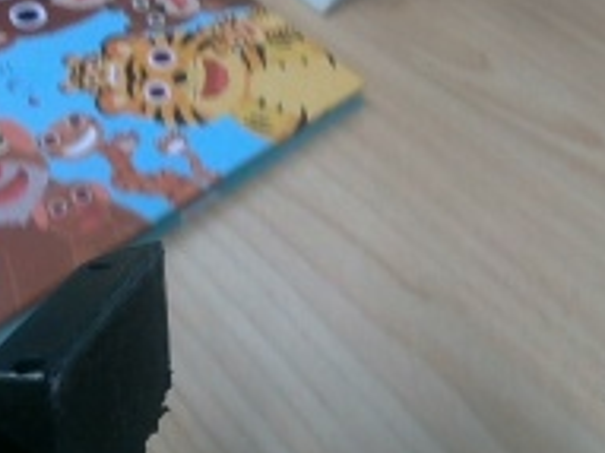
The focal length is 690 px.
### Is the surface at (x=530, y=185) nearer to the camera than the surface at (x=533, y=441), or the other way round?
the surface at (x=533, y=441)

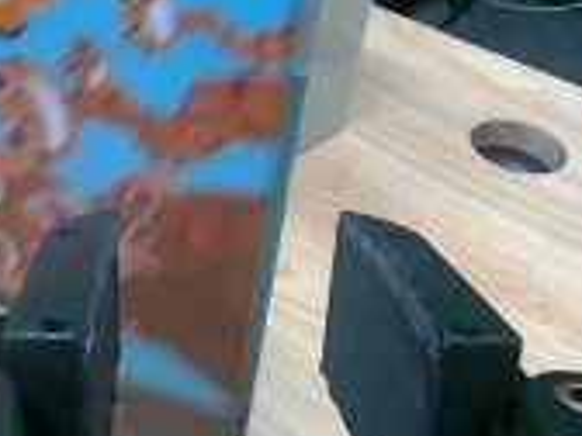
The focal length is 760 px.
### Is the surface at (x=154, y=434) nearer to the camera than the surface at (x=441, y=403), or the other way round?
the surface at (x=441, y=403)

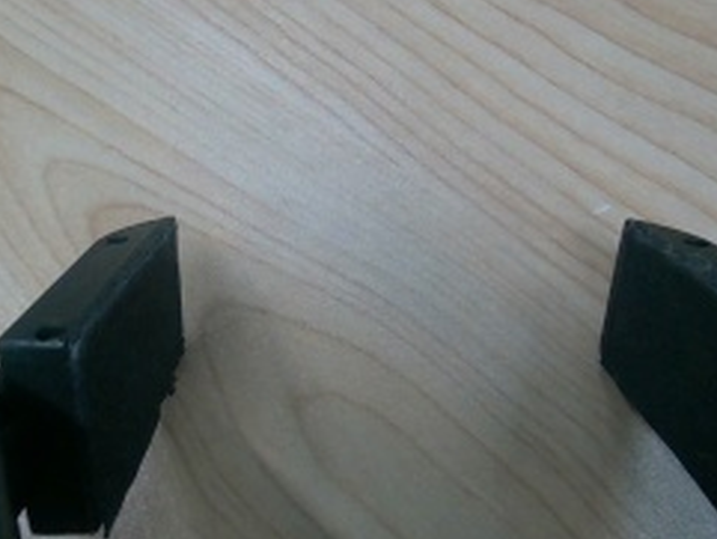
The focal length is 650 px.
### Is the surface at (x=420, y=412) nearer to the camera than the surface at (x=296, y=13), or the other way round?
the surface at (x=420, y=412)

